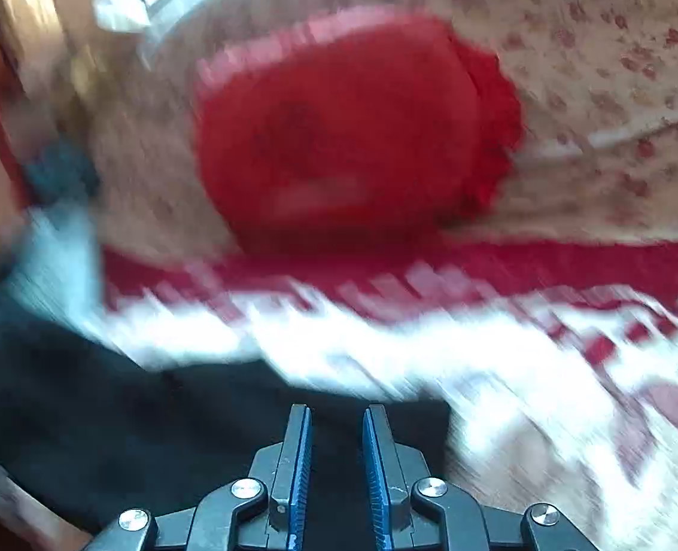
The depth of the point at (273, 355) is 262 millimetres.
The point at (358, 198) lies at roughly 398 millimetres from the camera.
The depth of the point at (46, 298) minus the depth of the point at (410, 456) comes out to 375 millimetres.
Straight-line distance, the point at (191, 535) to the point at (410, 456): 57 millimetres.
